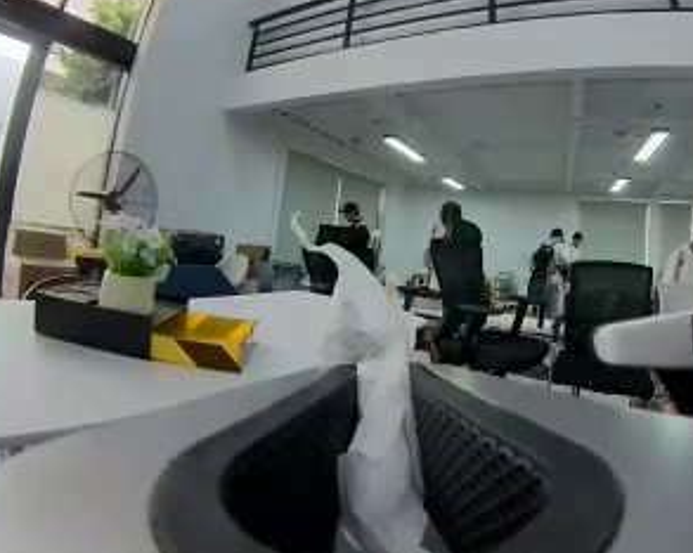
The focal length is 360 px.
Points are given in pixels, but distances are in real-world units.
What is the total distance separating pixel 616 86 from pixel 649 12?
0.93 meters

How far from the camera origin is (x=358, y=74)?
2.91 m

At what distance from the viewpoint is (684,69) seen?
155.5cm

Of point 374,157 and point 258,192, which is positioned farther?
point 374,157

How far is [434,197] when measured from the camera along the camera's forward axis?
252.52 inches

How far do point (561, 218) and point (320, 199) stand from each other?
13.936 feet

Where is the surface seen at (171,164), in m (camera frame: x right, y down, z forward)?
(-1.957, -1.165, 3.614)

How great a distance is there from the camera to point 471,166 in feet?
18.70

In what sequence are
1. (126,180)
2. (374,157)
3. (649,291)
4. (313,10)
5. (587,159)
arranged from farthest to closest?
(374,157) → (587,159) → (313,10) → (126,180) → (649,291)

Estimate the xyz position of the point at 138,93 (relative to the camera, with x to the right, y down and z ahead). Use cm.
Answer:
(-220.4, -177.8, 309.4)

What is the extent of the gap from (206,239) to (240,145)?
1609 millimetres

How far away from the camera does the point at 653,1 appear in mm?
1631

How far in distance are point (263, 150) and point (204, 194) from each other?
43.67 inches

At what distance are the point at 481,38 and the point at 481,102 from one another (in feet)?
3.74

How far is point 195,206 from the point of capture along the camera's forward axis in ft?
13.05

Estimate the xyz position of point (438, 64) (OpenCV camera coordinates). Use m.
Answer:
(0.749, -1.711, 2.491)

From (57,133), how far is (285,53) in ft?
8.62

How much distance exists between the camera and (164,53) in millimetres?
3173

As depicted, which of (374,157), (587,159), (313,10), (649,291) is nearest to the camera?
(649,291)

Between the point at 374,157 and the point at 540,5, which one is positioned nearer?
the point at 540,5

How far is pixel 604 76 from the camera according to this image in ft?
6.36

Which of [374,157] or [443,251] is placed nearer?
[443,251]

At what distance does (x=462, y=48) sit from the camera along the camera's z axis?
7.754 ft
